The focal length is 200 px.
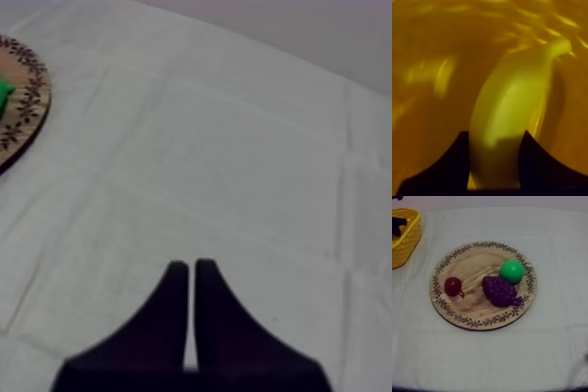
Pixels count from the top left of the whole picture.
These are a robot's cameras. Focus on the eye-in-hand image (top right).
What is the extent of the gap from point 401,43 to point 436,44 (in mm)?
34

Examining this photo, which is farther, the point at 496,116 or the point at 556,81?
the point at 556,81

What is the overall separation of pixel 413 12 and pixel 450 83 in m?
0.079

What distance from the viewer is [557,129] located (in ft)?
0.590

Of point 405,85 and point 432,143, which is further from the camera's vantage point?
point 432,143

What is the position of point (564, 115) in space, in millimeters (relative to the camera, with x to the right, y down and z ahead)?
(68, 16, 175)

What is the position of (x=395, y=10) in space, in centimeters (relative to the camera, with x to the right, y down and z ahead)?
(-5.6, -5.2, 10.2)

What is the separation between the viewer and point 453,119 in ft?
0.596

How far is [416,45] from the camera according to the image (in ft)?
0.456

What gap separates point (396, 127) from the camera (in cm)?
15.2

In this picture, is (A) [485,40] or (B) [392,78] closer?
(B) [392,78]

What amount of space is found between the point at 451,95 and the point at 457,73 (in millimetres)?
20

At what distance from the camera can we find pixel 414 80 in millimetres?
159

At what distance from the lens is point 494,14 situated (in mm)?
141

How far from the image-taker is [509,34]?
165 mm

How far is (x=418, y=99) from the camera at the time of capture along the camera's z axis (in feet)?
0.548

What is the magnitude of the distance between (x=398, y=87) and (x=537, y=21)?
11.7cm
